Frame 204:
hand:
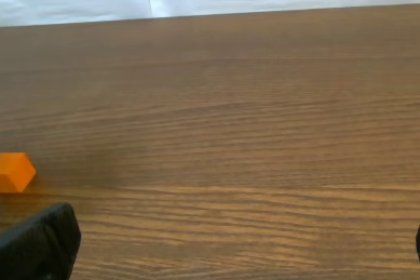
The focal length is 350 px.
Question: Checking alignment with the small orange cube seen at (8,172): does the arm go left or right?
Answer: left

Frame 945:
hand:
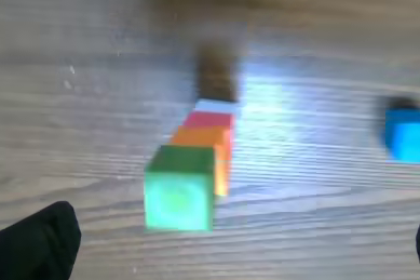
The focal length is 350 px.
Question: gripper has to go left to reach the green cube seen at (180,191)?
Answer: Yes

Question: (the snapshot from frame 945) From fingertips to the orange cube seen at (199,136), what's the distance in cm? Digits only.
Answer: 6.6

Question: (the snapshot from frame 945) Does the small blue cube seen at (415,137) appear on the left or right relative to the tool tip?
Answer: right

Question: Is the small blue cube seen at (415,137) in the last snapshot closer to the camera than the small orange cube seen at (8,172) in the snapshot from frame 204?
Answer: Yes

